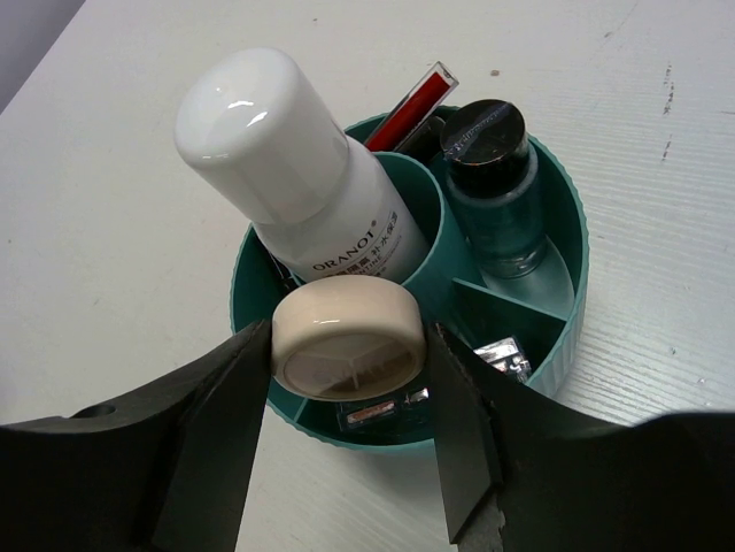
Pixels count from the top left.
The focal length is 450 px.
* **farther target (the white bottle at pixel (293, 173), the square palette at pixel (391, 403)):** the square palette
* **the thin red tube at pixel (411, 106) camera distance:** 19 cm
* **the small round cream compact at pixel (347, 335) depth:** 13 cm
